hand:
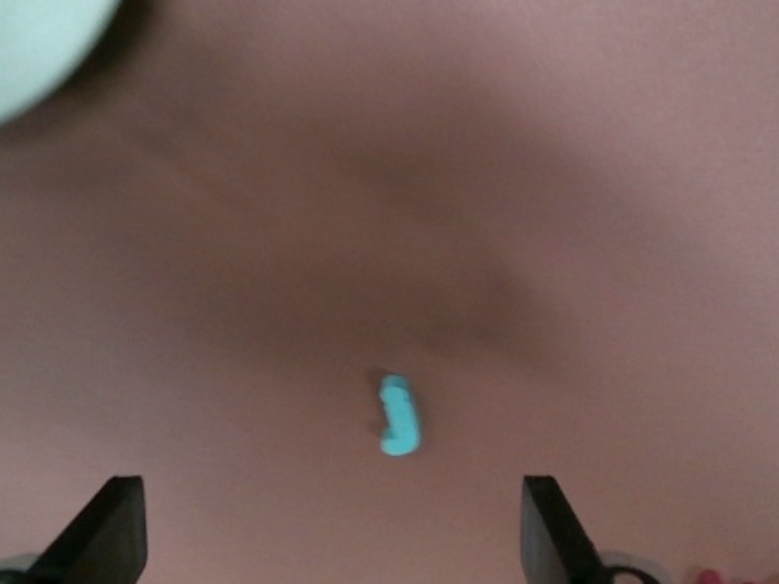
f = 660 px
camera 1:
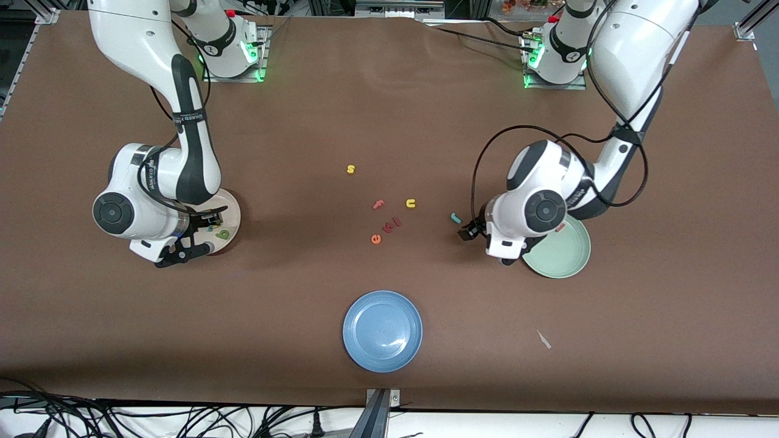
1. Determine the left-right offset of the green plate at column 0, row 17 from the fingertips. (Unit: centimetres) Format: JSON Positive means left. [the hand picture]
{"left_cm": 11.1}
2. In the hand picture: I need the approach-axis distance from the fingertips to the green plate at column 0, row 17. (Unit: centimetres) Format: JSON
{"answer_cm": 5.7}
